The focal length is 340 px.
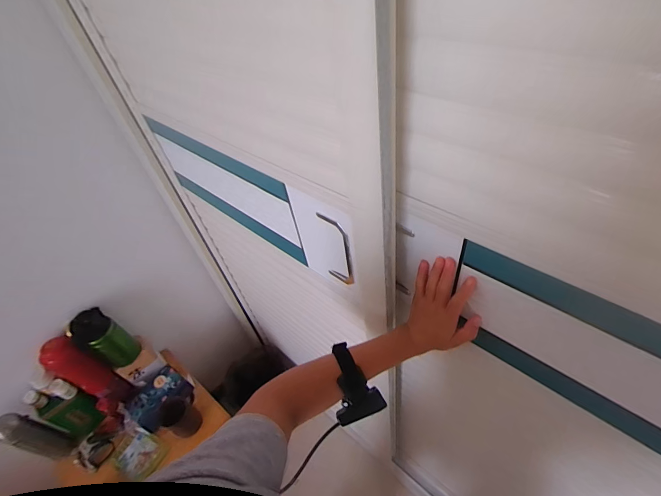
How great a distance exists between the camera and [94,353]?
37.07 inches

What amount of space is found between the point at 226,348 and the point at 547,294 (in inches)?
45.85

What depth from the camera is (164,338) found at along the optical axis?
1.098 meters

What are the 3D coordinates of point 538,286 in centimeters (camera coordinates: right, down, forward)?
(22.9, 4.3, 37.6)

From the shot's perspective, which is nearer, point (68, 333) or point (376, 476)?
point (68, 333)

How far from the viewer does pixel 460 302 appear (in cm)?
42.3

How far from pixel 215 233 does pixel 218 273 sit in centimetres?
16.7

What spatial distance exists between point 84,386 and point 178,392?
0.246 meters

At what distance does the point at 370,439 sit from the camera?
1.314 metres

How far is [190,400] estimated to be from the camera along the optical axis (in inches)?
40.55

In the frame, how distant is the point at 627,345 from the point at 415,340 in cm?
23.1

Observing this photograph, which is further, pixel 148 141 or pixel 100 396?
pixel 100 396

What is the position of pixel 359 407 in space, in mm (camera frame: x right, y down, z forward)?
(41, 222, 472)

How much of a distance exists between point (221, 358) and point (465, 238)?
1.159 metres

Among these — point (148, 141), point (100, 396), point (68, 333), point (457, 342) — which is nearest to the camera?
point (457, 342)

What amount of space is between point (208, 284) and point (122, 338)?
0.932 ft

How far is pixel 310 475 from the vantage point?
1.290 m

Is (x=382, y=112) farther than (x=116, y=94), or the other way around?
(x=116, y=94)

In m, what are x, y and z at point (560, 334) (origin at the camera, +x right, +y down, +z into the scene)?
(0.257, 0.097, 0.381)

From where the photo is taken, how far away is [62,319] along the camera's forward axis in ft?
2.882

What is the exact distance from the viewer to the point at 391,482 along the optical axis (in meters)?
1.322

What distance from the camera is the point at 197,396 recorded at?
1048mm

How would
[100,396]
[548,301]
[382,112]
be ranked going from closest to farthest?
[382,112], [548,301], [100,396]
